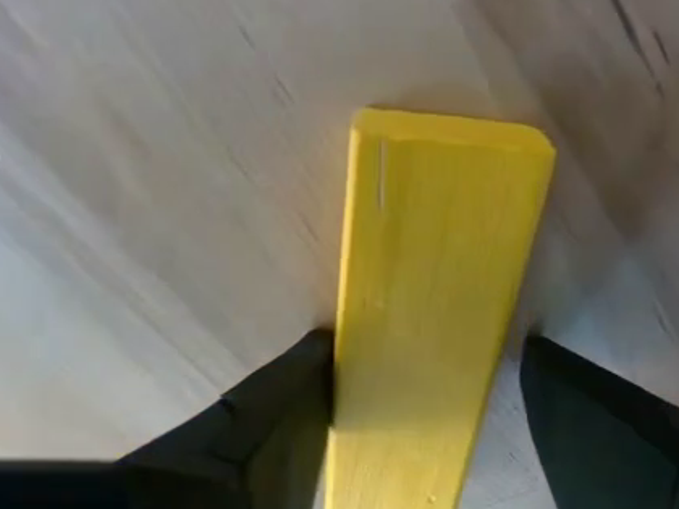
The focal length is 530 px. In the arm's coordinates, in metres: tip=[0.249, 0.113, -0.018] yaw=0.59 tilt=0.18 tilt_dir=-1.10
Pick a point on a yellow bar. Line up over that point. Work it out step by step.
Yellow bar: at (432, 320)
Spot straight below the gripper: (436, 360)
Gap right in the image ~ -0.002 m
Gap up in the image ~ 0.021 m
Image right, in the arm's axes = (cos(yaw), sin(yaw)) = (cos(0.59), sin(0.59)) = (0.831, 0.556)
Image up, in the arm's axes = (-sin(yaw), cos(yaw)) = (-0.556, 0.831)
Move = gap right * image right + gap up * image up = -0.002 * (0.831, 0.556) + 0.021 * (-0.556, 0.831) = (-0.013, 0.016) m
Goal = tip + move = (0.249, 0.113) + (-0.013, 0.016) = (0.236, 0.129) m
Length of the move = sqrt((-0.013)**2 + 0.016**2) = 0.021 m
Lined up already (within 0.02 m)? 0.021 >= 0.02, so no
